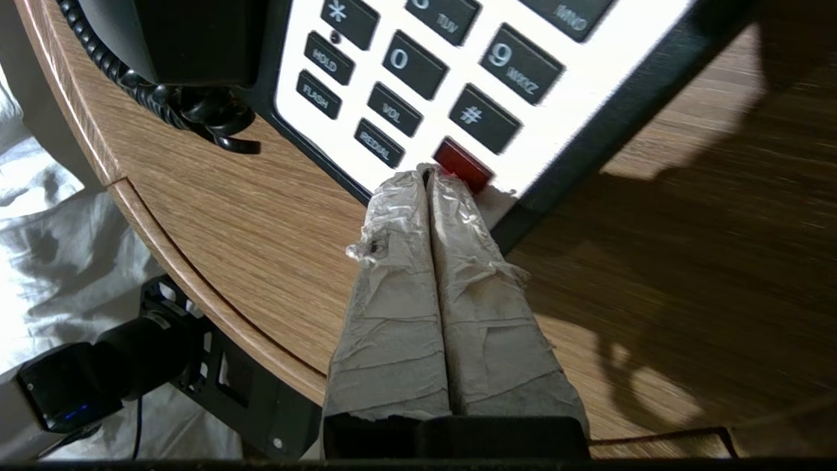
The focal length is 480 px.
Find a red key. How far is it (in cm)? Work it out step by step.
Position in the image: (462, 164)
Edge pixels: (439, 147), (487, 186)
Span in the image = √((487 - 439)² + (186 - 147)²) = 62 px
Physical span ≈ 1.4 cm
Distance = focal length · physical span / span in the image = 480 · 1.4 / 62 = 10.8 cm
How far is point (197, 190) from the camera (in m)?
0.24
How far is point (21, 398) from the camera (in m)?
0.40
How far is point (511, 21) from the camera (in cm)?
8.1
